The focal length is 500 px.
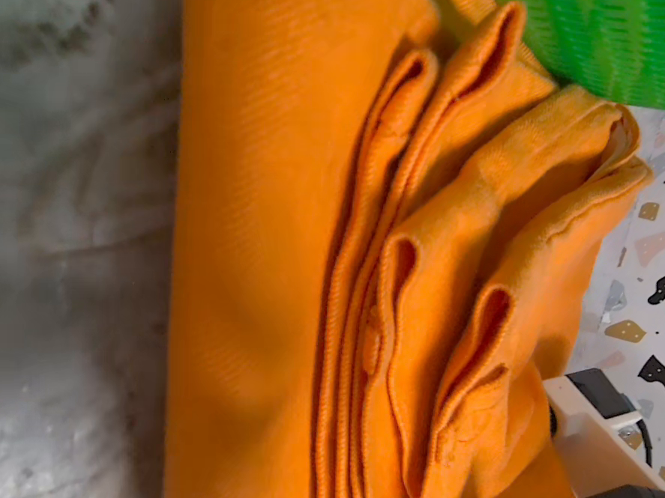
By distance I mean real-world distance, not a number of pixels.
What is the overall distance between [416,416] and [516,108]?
0.334 feet

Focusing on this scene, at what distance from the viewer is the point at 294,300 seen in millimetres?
100

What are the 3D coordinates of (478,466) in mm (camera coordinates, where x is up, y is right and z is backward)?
(-72, 51, -179)

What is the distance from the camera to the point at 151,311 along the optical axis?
0.096 meters

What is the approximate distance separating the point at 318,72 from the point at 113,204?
44 millimetres

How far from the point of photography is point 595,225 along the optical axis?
0.209 m

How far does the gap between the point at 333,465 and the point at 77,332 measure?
0.221ft

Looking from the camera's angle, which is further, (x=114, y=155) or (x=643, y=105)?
(x=643, y=105)

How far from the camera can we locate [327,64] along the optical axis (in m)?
0.100

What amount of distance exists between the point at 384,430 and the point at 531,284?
6.9cm

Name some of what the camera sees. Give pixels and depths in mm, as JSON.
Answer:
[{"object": "orange pants", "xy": [262, 258], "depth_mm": 92}]

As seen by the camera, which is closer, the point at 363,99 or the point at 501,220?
the point at 363,99

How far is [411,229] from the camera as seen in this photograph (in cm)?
13.0

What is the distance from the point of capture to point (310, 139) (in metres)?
0.099

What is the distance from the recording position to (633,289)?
2.284ft

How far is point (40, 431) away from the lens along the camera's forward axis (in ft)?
0.258

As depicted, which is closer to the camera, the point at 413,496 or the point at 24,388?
the point at 24,388

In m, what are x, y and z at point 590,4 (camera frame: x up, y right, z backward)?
(0.064, 0.072, -0.169)
